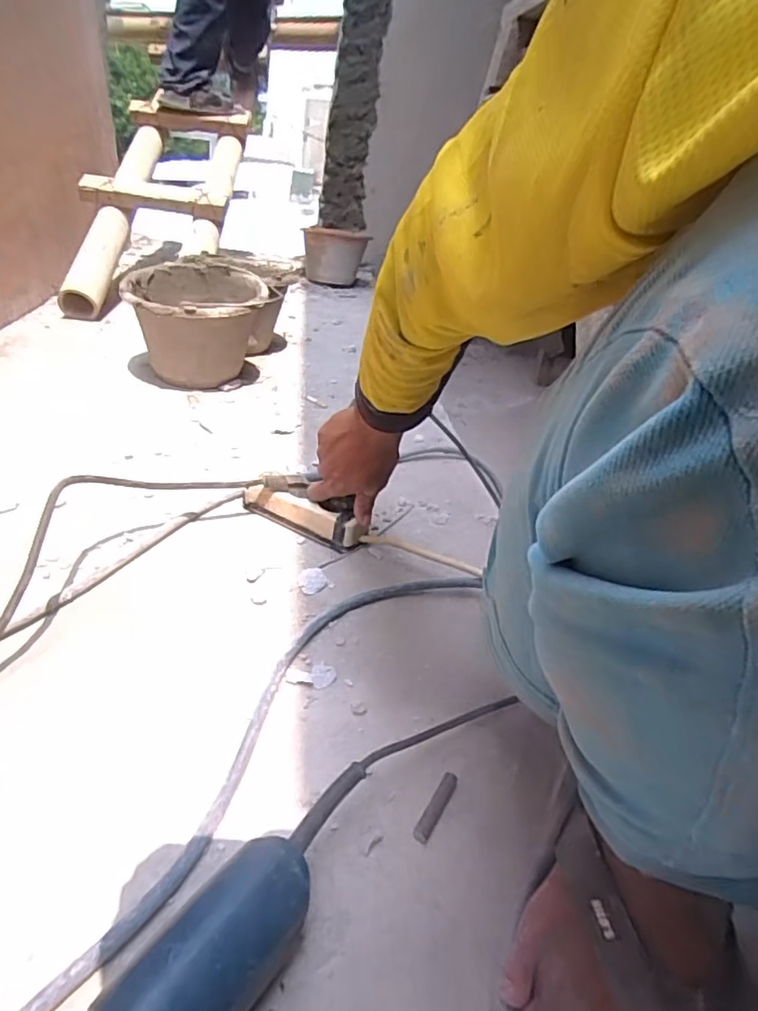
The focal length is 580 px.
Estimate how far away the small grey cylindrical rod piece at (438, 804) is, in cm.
41.1
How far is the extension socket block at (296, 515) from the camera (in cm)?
66.7
